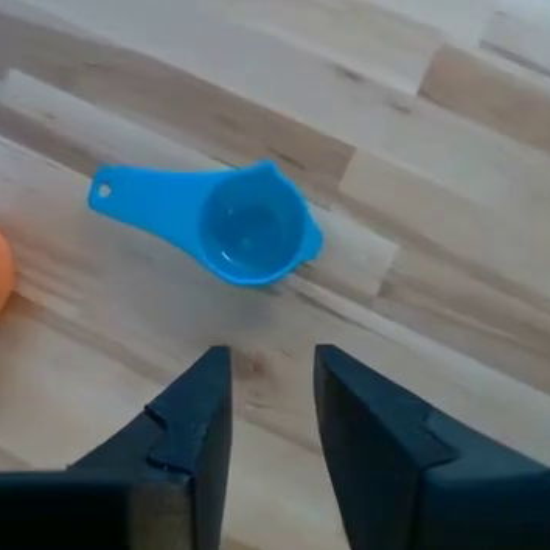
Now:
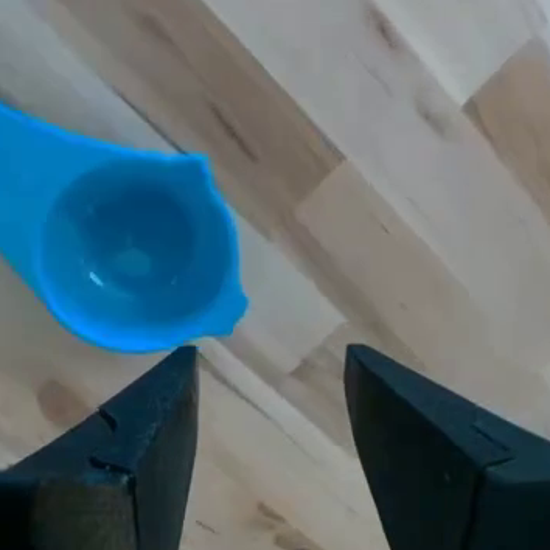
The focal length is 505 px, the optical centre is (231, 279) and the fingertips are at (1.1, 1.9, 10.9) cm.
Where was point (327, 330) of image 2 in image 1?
[390, 256]
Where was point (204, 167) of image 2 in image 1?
[274, 167]
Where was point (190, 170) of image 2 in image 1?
[267, 169]
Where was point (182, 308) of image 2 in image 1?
[285, 254]
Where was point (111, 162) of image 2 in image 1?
[224, 180]
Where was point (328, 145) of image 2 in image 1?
[343, 144]
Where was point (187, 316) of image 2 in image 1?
[290, 253]
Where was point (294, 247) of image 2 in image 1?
[349, 211]
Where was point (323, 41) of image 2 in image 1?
[317, 92]
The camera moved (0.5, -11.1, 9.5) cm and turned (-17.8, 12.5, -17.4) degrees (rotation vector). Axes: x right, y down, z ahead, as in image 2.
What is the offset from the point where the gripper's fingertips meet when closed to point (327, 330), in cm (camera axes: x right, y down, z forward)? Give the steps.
Same point in image 1: (390, 256)
Lens distortion: small
Without the rotation = (390, 256) rotated by (17.8, -12.5, 17.4) degrees = (304, 132)
Shift in y = 132 − 330 = -198 px
Pixels from centre = 132 − 279 = -147 px
Depth = (focal length × move down − pixels from centre × move ahead) ÷ shift = (505 × (-11.1) − (-147) × 9.5) ÷ (-198) = (-5605.5 − (-1396.5)) ÷ (-198) = -4209 ÷ (-198) = 21.3 cm
Right of the camera = (x − centre x) × depth ÷ focal length = (327 − 231) × 21.3 ÷ 505 = 4.0 cm
Down from the camera = (y − centre y) × depth ÷ focal length = (330 − 279) × 21.3 ÷ 505 = 2.2 cm
Offset = (right, down, depth) − fingertips = (4.0, 2.2, 21.3) − (1.1, 1.9, 10.9) = (2.9, 0.3, 10.4) cm
Between the fingers? no
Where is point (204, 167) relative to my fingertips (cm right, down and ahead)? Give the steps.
Same point in image 1: (274, 167)
Lens distortion: small
Without the rotation = (274, 167) rotated by (17.8, -12.5, 17.4) degrees = (224, -10)
Shift in y = -10 − 167 = -177 px
Pixels from centre = -10 − 279 = -289 px
Depth = (focal length × move down − pixels from centre × move ahead) ÷ shift = (505 × (-11.1) − (-289) × 9.5) ÷ (-177) = (-5605.5 − (-2745.5)) ÷ (-177) = -2860 ÷ (-177) = 16.2 cm
Right of the camera = (x − centre x) × depth ÷ focal length = (204 − 231) × 16.2 ÷ 505 = -0.9 cm
Down from the camera = (y − centre y) × depth ÷ focal length = (167 − 279) × 16.2 ÷ 505 = -3.6 cm
Offset = (right, down, depth) − fingertips = (-0.9, -3.6, 16.2) − (1.1, 1.9, 10.9) = (-2.0, -5.5, 5.3) cm
Between the fingers? no
